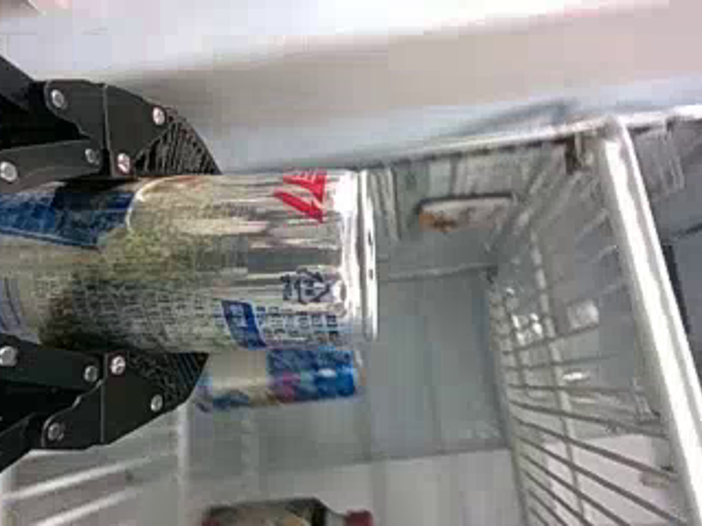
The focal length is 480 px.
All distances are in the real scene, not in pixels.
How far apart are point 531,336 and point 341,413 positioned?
236 millimetres

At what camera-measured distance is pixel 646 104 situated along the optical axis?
0.22 metres

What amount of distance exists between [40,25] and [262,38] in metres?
0.09

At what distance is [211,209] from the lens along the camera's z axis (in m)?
0.14

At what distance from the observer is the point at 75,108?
0.12m

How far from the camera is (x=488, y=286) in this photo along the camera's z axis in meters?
0.52

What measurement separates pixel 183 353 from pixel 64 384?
1.87 inches

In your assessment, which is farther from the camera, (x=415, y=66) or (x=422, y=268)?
(x=422, y=268)

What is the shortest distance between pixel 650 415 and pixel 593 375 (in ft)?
0.22

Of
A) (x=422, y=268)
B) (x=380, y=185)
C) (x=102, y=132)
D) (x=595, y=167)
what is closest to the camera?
(x=102, y=132)

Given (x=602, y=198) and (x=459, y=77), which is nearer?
(x=459, y=77)

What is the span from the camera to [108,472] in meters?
0.27

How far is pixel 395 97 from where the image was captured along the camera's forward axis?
204 mm

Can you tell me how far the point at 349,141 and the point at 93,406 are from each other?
0.536ft

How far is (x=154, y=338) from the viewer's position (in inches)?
5.47

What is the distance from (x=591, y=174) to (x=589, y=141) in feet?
0.05

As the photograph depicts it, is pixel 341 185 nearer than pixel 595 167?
Yes

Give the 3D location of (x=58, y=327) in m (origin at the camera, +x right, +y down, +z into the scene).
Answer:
(-0.084, 0.019, 0.139)

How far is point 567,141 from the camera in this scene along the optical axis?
0.24 metres

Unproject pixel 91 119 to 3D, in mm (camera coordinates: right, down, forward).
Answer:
(-67, -37, 124)

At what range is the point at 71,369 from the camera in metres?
0.11

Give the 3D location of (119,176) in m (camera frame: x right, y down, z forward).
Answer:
(-0.064, -0.024, 0.134)

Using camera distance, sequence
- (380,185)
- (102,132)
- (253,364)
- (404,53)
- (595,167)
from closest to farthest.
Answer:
(102,132) → (404,53) → (595,167) → (380,185) → (253,364)
